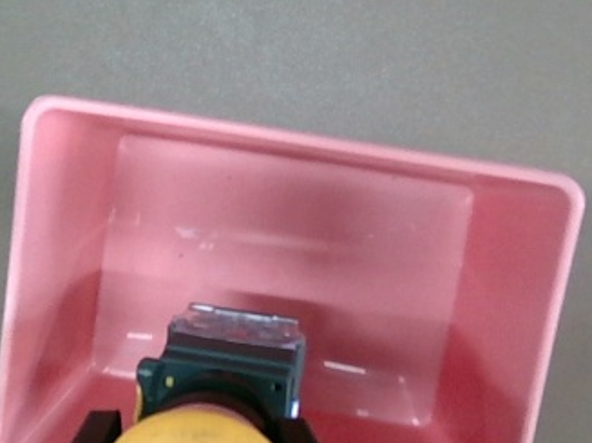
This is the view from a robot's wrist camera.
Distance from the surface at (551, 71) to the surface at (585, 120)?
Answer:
2.1 centimetres
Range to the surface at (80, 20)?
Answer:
23.7 centimetres
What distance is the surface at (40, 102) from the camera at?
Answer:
17.0 centimetres
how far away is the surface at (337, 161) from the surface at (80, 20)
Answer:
10.2 centimetres
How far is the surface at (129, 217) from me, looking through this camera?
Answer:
24.7 centimetres
